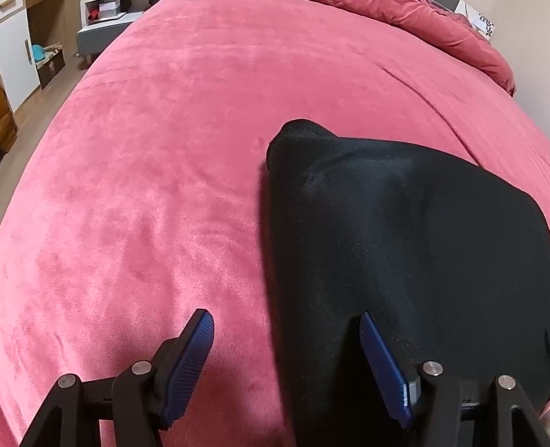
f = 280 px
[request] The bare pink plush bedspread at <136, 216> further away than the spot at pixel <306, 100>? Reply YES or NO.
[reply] NO.
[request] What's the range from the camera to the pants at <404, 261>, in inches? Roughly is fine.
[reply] Maybe 6in.
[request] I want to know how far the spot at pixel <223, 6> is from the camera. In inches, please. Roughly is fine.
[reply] Somewhere near 22in.
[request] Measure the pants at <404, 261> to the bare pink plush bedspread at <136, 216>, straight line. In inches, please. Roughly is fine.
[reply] My estimate is 7in.
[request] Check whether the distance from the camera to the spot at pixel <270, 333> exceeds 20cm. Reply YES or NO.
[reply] NO.
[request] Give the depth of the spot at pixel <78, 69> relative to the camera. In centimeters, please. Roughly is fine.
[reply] Roughly 119cm.
